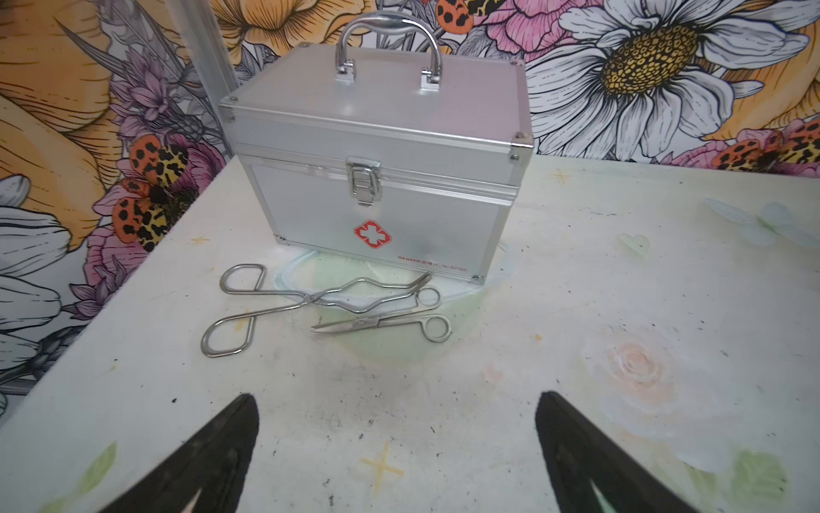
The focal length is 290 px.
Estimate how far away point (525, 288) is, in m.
0.318
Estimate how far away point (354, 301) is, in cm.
30.6
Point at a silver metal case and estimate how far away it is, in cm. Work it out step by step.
Pixel: (385, 166)
Endpoints: (232, 147), (523, 174)
Apparent size = sqrt((523 - 232)^2 + (174 - 147)^2) = 292 px
Real size: about 25.0 cm
Depth = focal length * real size / apparent size = 290 * 25.0 / 292 = 24.8 cm
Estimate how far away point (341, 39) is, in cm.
25.4
